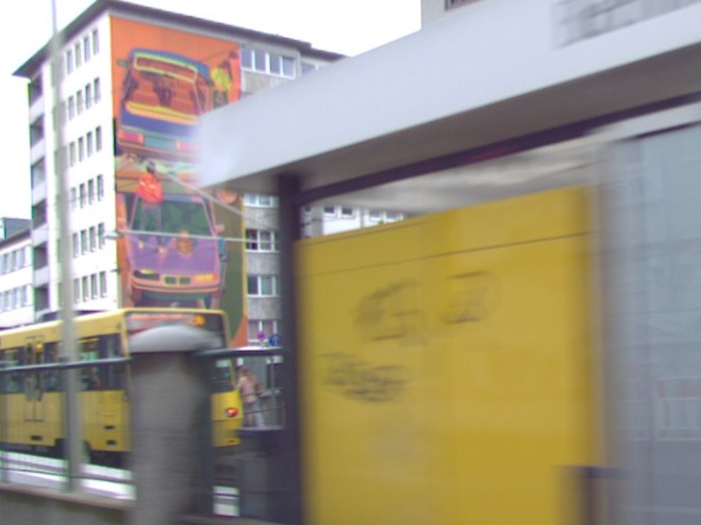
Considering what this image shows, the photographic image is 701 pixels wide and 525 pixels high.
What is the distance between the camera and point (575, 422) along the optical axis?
3.76m

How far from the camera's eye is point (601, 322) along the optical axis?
3764 millimetres

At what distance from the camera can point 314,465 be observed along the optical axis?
523cm

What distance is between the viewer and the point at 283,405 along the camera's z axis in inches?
208

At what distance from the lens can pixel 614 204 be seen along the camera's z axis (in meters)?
3.49

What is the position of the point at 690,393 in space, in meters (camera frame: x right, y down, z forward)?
(1.20, 0.45, 3.21)

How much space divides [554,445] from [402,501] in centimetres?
1294

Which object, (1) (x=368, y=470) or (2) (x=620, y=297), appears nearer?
(2) (x=620, y=297)

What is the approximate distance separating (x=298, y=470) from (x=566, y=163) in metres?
2.17

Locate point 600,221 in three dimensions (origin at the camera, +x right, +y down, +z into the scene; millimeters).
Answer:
(1016, -171, 3802)

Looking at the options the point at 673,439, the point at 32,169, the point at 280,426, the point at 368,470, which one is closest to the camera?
the point at 673,439

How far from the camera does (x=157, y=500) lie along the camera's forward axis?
9511 mm

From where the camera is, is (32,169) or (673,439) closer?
(673,439)

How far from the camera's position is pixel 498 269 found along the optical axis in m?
4.17

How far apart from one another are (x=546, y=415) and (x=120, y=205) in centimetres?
5666

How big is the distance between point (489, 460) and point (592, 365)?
0.74 meters

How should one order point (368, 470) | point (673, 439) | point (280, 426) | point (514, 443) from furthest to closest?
point (280, 426)
point (368, 470)
point (514, 443)
point (673, 439)

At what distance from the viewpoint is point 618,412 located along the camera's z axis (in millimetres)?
3461

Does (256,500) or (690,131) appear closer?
(690,131)

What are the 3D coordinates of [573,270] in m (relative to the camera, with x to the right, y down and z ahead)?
(0.91, 0.02, 3.82)

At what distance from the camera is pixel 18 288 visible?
7755cm

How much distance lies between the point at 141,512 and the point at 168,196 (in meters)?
52.2

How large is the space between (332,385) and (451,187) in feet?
4.77
